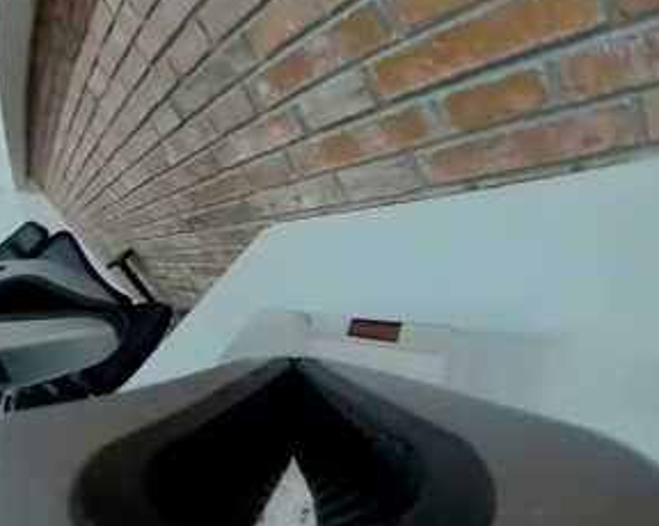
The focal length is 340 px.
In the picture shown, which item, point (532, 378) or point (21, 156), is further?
point (21, 156)

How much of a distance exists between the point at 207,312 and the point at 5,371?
15.89 inches

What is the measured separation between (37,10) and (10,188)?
2.09 m

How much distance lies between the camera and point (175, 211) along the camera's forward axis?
2.819ft

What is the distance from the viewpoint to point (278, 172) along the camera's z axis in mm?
538

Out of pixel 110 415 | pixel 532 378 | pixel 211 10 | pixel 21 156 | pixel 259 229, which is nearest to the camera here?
pixel 110 415

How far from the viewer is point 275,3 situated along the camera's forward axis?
0.32 metres

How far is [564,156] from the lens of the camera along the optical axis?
0.31 meters

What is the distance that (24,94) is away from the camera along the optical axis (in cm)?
81.6

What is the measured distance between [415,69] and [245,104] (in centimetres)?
26.0

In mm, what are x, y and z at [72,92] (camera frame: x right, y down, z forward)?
(-697, -434, 715)

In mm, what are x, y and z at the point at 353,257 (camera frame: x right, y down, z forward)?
(31, -7, 451)

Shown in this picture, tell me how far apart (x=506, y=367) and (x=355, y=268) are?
0.21 m

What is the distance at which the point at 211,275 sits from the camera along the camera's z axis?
1.05m

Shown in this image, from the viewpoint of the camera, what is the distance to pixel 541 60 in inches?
9.84

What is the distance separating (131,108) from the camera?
2.050ft

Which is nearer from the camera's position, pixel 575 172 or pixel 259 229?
pixel 575 172

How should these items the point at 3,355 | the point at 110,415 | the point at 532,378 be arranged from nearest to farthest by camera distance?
the point at 110,415, the point at 3,355, the point at 532,378

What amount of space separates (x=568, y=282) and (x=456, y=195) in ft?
0.57

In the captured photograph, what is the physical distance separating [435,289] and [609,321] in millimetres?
160

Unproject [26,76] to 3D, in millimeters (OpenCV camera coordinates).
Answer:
(-921, -524, 725)

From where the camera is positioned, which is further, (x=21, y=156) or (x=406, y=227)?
(x=21, y=156)

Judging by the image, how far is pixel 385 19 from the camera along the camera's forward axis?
0.29 metres
